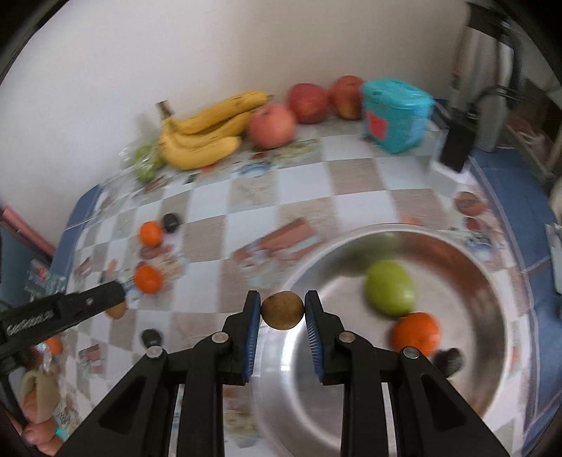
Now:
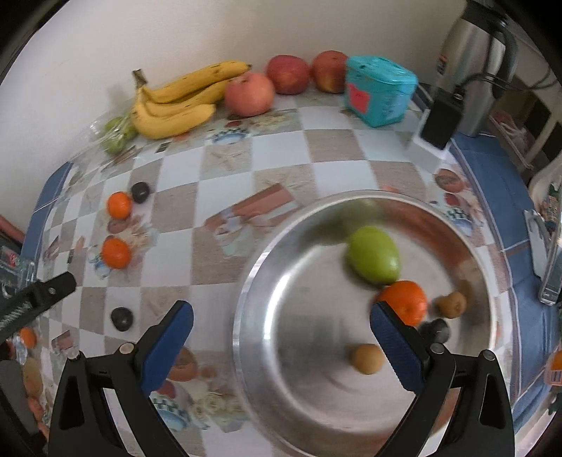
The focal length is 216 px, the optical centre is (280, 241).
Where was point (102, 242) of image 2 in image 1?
[134, 267]
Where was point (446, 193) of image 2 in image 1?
[466, 218]
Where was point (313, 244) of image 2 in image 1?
[334, 277]
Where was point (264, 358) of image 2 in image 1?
[283, 382]
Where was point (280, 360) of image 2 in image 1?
[298, 384]
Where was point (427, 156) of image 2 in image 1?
[445, 180]
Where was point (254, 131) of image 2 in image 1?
[279, 163]
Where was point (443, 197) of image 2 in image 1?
[462, 222]
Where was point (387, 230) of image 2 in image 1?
[404, 262]
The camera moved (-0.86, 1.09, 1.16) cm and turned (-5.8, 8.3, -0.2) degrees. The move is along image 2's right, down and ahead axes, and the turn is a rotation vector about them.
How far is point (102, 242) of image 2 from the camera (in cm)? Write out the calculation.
Same point in image 1: (134, 267)
Lens distortion: too large to triangulate
Depth by eye ≈ 22.9 cm
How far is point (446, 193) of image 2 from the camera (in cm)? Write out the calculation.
Same point in image 1: (466, 218)
Lens distortion: too large to triangulate
Depth by eye ≈ 19.9 cm
